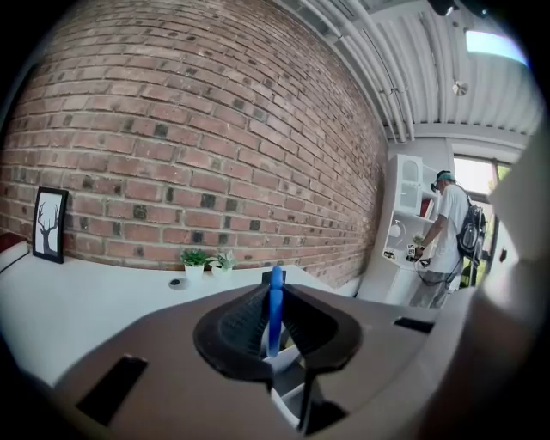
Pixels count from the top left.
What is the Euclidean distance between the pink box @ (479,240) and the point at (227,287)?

Not in this picture

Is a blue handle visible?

Yes

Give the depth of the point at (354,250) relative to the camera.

1204 millimetres

